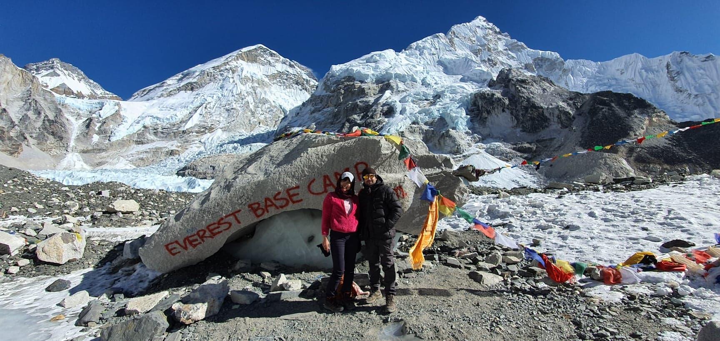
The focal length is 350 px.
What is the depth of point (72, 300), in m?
4.414
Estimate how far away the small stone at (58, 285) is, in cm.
496.5
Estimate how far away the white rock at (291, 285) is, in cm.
418.8
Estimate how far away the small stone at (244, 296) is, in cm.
388.1
